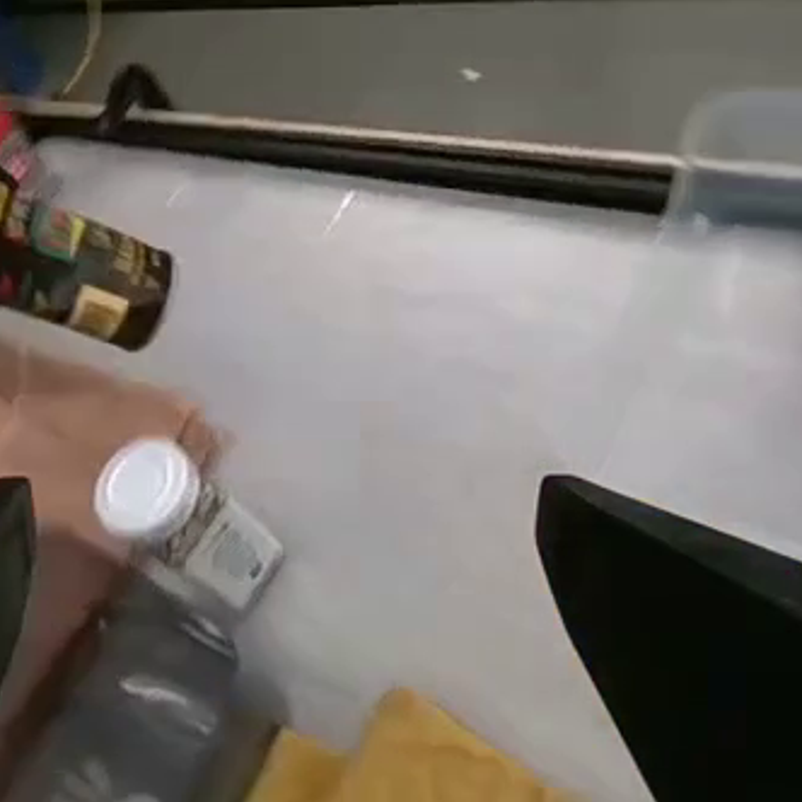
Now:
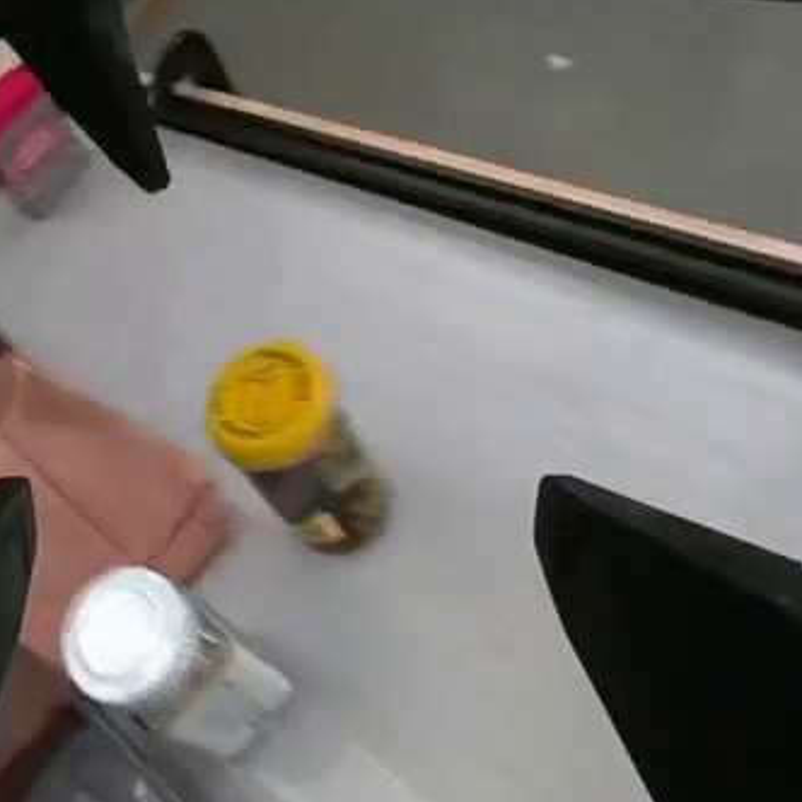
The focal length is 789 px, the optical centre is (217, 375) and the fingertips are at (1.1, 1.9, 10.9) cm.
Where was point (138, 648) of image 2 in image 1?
[156, 492]
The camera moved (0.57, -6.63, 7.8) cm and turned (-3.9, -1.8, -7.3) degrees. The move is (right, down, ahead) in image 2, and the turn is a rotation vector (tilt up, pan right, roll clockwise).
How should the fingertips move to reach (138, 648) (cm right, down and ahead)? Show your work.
Match in image 1: (156, 492)
Lens distortion: small
With the camera's turn undone = (156, 492) rotated by (3.9, 1.8, 7.3) degrees = (170, 431)
Parallax in y = 431 - 648 = -217 px
Pixels from centre = 431 - 375 = 56 px
Depth = (focal length · move down - pixels from centre · move ahead) / parallax = (789 · (-6.63) - 56 · 7.8) / (-217) = (-5231.07 - 436.8) / (-217) = -5667.87 / (-217) = 26.1 cm
Right of the camera = (x - centre x) · depth / focal length = (138 - 217) · 26.1 / 789 = -2.6 cm
Down from the camera = (y - centre y) · depth / focal length = (648 - 375) · 26.1 / 789 = 9.0 cm
From the fingertips = (right, down, depth) - fingertips = (-2.6, 9.0, 26.1) - (1.1, 1.9, 10.9) = (-3.7, 7.1, 15.2) cm
Between the fingers? no
